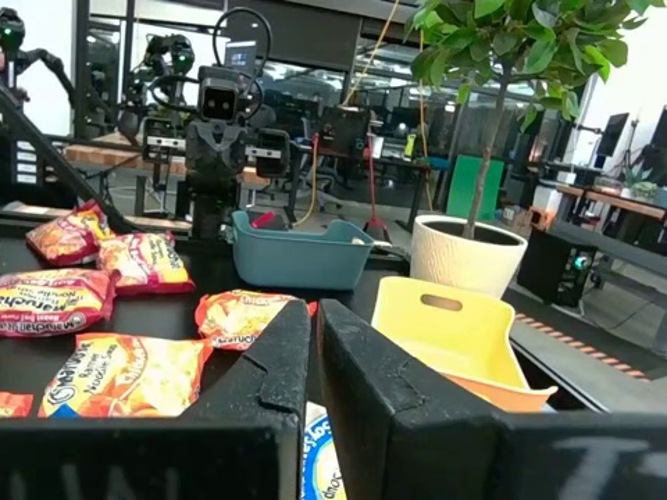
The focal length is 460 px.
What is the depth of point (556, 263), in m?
3.26
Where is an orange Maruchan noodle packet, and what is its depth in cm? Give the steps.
Location: (128, 375)
Edge pixels: (57, 375), (199, 375)
Size in pixels = 199 − 57 = 142 px
Real size ≈ 10.4 cm
Distance = focal length × real size ÷ size in pixels = 460 × 10.4 ÷ 142 = 33.7 cm
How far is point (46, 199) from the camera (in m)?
1.95
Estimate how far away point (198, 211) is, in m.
0.76
